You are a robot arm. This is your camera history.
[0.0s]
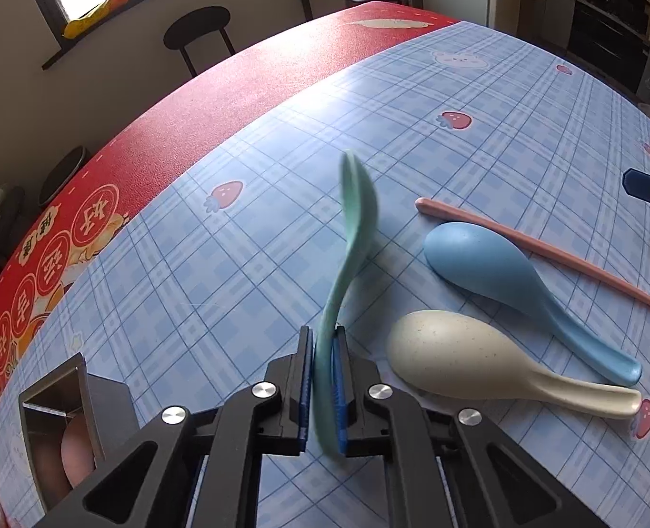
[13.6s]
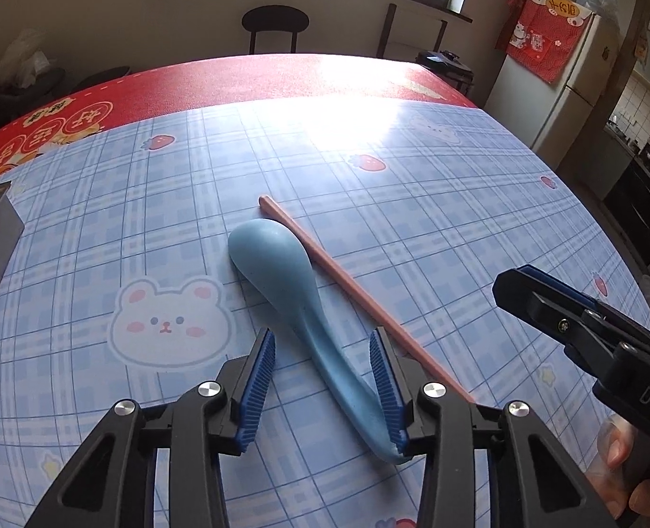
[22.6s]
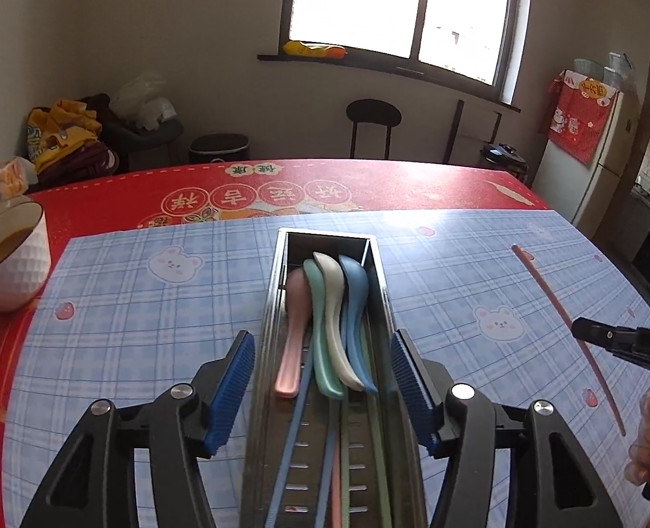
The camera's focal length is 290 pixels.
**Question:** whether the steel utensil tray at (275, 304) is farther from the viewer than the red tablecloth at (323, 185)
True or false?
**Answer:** False

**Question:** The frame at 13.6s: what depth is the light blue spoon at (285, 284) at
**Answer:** ~13 centimetres

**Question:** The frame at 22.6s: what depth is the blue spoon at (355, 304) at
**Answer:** ~24 centimetres

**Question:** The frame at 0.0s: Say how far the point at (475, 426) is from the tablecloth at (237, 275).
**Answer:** ~13 centimetres

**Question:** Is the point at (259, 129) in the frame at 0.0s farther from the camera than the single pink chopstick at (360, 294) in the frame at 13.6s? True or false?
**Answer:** True

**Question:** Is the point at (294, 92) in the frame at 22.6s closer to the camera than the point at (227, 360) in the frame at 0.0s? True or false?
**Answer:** False

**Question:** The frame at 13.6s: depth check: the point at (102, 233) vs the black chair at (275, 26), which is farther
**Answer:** The black chair at (275, 26)

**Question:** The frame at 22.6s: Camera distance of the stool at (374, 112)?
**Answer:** ~113 centimetres

